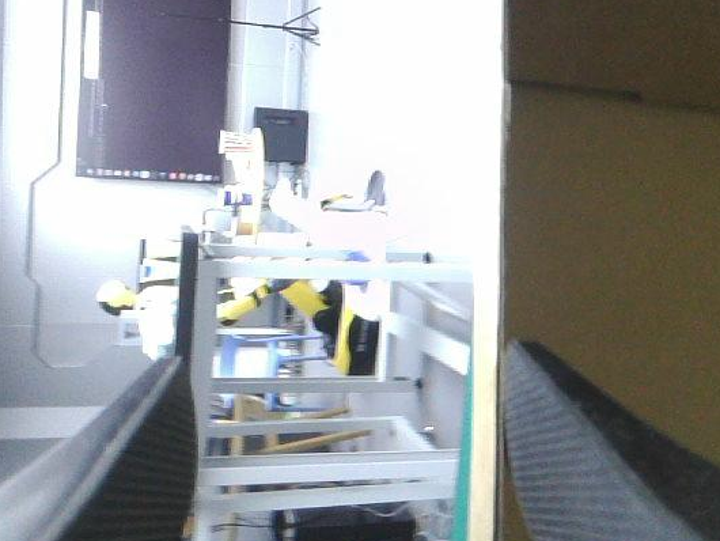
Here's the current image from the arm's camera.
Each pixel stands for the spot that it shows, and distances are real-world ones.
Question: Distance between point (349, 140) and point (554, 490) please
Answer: About 13.6 feet.

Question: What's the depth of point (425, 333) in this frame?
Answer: About 8.3 feet.

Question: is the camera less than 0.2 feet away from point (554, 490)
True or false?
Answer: False.

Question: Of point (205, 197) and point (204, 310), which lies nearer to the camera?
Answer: Point (204, 310).

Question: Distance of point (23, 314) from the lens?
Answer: About 16.2 feet.

